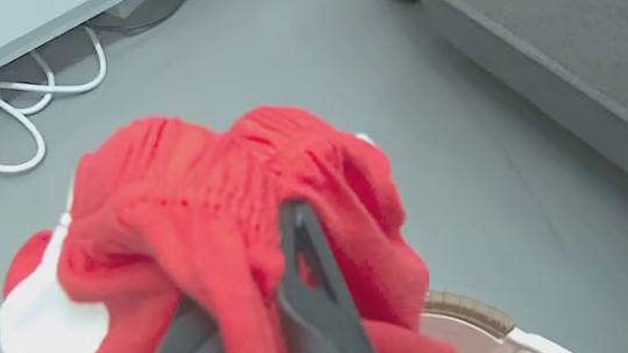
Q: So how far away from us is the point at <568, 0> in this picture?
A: About 41.3 centimetres
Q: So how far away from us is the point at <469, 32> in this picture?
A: About 52.5 centimetres
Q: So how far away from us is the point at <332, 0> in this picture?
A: About 70.6 centimetres
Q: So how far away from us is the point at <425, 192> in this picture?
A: About 54.4 centimetres
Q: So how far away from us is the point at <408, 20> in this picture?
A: About 68.0 centimetres
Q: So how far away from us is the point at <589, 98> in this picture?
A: About 44.6 centimetres
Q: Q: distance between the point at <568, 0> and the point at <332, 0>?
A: About 34.5 centimetres
